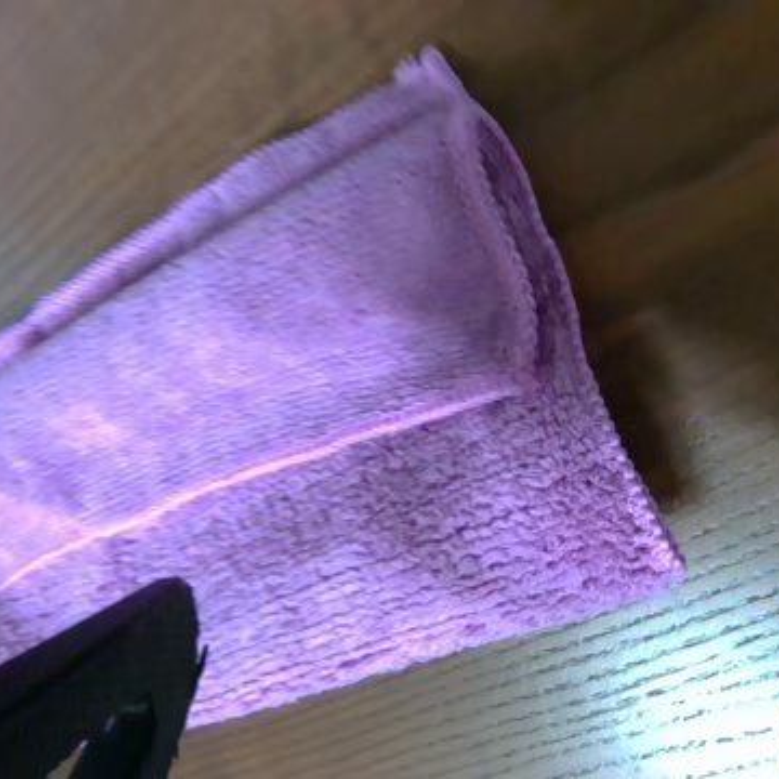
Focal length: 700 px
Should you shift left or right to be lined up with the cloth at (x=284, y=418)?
Left
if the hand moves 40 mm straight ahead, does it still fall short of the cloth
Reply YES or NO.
YES
